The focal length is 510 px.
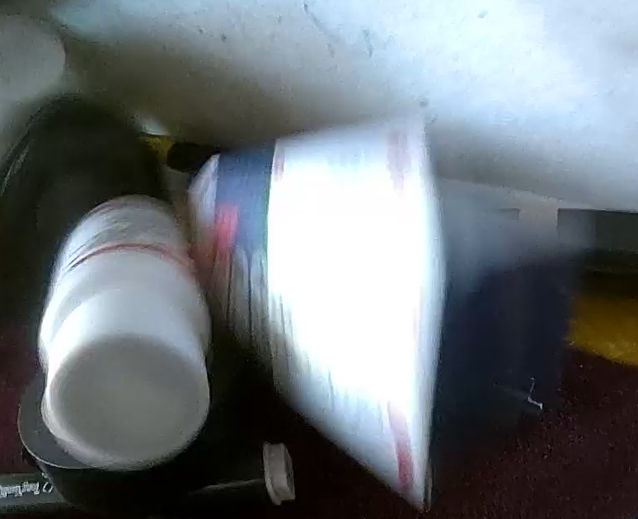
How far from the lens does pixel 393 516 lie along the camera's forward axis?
107 mm

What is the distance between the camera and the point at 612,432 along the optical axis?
113 millimetres

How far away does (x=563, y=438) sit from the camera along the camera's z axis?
0.114 meters

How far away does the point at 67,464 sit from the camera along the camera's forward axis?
0.089 meters

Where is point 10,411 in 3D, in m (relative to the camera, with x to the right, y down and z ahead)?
(-0.103, 0.042, 0.139)

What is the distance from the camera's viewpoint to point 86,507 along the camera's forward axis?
0.313ft

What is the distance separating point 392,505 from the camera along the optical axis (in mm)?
109

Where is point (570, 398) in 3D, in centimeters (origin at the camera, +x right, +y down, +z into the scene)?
(6.8, 3.6, 12.1)

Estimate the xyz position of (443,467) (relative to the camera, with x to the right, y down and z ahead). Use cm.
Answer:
(3.0, 5.0, 11.3)

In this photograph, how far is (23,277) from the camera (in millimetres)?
131

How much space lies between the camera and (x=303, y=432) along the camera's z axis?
12.4cm

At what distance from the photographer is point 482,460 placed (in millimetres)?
113
